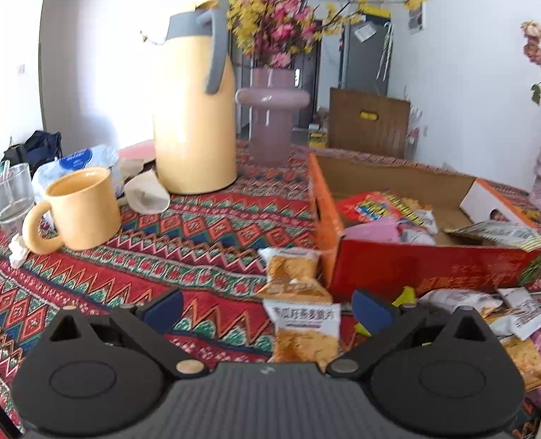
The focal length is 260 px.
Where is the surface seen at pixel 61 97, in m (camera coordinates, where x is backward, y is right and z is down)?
(-2.501, -2.892, -1.715)

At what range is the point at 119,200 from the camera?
364mm

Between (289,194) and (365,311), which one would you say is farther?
(289,194)

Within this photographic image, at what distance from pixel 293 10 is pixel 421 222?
0.37 metres

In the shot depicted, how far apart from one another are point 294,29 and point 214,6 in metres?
0.16

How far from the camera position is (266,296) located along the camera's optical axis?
20.7cm

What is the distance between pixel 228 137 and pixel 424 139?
186.1 cm

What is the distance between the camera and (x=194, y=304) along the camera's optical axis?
213 millimetres

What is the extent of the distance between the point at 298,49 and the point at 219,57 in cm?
23.4

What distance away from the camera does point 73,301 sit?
0.20 metres

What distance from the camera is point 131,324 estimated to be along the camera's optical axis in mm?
74

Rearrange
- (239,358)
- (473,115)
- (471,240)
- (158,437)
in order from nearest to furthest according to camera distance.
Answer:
(158,437) → (239,358) → (471,240) → (473,115)

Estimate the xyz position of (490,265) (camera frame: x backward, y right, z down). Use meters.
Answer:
(-0.198, 0.227, 0.046)

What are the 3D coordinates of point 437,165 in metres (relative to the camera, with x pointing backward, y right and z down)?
(-1.508, 1.130, -0.374)

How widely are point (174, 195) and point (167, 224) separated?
8.6cm

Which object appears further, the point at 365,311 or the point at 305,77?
the point at 305,77

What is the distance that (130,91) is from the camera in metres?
2.40

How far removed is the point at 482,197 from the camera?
13.86 inches

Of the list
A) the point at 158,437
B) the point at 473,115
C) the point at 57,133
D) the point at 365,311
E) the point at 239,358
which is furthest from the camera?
the point at 57,133

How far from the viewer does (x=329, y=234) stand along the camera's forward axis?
22.5 cm

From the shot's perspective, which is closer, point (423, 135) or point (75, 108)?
point (423, 135)

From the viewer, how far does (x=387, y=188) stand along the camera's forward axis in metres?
0.40

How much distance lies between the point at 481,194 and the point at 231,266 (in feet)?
1.42
